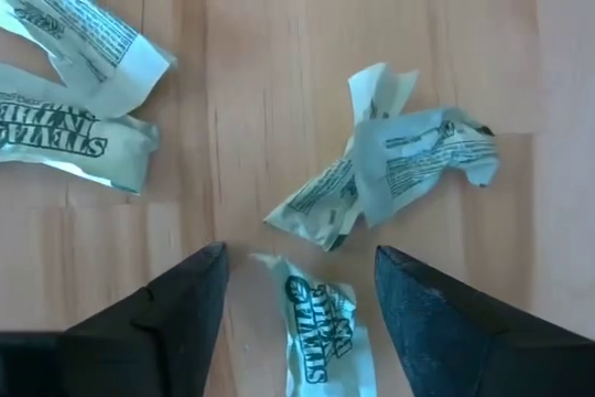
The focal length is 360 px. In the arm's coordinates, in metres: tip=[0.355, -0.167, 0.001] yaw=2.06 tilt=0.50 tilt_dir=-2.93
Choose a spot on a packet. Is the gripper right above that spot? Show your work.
Packet: pixel (17, 120)
Going straight down, the gripper lands at: (305, 264)
Offset right in the image: about -0.080 m
Offset up in the image: about 0.038 m
Image right, in the arm's axes = (cos(yaw), sin(yaw)) = (cos(2.06), sin(2.06)) = (-0.470, 0.883)
Image up, in the arm's axes = (-sin(yaw), cos(yaw)) = (-0.883, -0.470)
Move = offset right * image right + offset up * image up = -0.080 * (-0.470, 0.883) + 0.038 * (-0.883, -0.470) = (0.004, -0.089) m
Target = tip + move = (0.355, -0.167) + (0.004, -0.089) = (0.359, -0.256) m
Distance to move = sqrt(0.004^2 + (-0.089)^2) = 0.089 m
Lined up (within 0.02 m)? 0.089 >= 0.02, so no
